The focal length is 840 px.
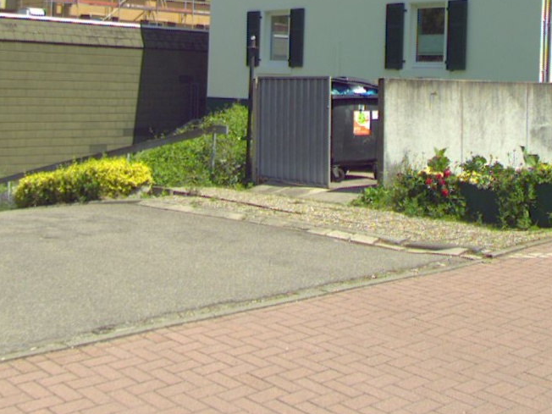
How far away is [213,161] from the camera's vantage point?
1243 centimetres

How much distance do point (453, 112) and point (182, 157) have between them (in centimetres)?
473

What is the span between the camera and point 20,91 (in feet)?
75.8

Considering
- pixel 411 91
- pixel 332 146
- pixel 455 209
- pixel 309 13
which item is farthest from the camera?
pixel 309 13

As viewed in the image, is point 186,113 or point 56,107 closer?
point 56,107

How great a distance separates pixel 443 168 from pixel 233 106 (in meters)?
6.19

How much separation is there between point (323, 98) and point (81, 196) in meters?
3.70

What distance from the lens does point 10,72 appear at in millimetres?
22801

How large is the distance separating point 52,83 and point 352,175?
45.7ft

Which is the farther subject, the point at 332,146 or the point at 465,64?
the point at 465,64

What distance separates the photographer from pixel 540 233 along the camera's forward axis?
795 cm

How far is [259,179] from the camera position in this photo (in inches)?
483

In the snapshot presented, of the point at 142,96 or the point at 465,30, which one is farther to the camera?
the point at 142,96

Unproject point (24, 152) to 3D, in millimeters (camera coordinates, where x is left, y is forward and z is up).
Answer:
(7151, 23465, 1456)

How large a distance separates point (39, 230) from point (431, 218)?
13.4ft

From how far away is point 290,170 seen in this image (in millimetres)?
11798

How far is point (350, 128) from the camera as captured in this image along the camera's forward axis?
11806 millimetres

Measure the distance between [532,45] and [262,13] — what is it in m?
8.33

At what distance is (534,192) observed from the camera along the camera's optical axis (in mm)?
8661

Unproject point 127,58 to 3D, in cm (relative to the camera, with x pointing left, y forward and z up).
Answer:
(459, 2540, 438)

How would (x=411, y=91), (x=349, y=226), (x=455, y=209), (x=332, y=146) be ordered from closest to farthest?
(x=349, y=226) → (x=455, y=209) → (x=411, y=91) → (x=332, y=146)

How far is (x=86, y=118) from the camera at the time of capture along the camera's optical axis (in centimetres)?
2469

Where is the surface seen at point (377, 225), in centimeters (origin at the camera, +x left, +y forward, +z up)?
(-99, 861, -17)
